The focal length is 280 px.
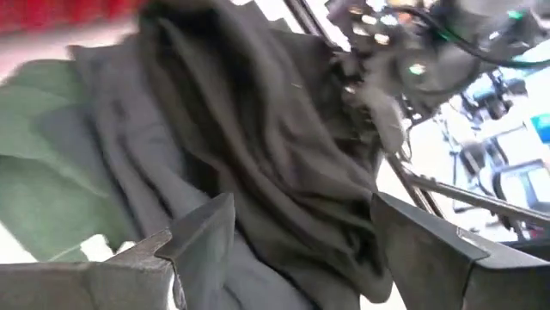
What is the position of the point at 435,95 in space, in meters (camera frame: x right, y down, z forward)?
(0.154, -0.061, 0.269)

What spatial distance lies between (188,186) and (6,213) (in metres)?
0.115

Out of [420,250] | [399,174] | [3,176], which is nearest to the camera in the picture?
[420,250]

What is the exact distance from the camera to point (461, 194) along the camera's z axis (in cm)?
56.8

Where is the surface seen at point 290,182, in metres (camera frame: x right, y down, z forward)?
(0.011, 0.021, 0.245)

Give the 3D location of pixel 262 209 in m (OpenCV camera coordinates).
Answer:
(-0.013, 0.047, 0.251)

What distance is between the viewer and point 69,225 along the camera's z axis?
0.639ft

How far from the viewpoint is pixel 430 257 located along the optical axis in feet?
0.232

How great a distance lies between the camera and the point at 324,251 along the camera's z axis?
0.250 meters

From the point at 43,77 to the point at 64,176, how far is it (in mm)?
83

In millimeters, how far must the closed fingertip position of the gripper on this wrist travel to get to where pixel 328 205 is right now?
145

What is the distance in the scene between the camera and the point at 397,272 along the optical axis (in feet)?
0.286

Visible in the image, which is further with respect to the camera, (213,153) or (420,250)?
(213,153)

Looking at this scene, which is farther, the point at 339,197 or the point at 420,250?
the point at 339,197

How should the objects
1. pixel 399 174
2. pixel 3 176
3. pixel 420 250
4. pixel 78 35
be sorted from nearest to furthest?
1. pixel 420 250
2. pixel 3 176
3. pixel 78 35
4. pixel 399 174

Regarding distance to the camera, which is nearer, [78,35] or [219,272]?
[219,272]

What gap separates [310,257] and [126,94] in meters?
0.219

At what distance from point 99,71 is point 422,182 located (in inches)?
23.55

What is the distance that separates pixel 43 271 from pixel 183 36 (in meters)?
0.248

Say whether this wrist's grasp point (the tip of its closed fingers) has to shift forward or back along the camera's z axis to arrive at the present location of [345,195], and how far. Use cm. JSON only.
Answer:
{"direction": "forward", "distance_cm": 13.4}

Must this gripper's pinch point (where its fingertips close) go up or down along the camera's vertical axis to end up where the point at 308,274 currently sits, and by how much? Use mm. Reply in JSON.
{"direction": "down", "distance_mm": 89}

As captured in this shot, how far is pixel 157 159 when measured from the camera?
23.0cm

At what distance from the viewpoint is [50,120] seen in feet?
0.679

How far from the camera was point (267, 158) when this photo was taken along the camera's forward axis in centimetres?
24.5

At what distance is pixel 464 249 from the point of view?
0.062 metres

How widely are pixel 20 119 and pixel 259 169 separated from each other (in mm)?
180

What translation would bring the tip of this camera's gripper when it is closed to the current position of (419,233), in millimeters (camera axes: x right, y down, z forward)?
(29, 2, -34)
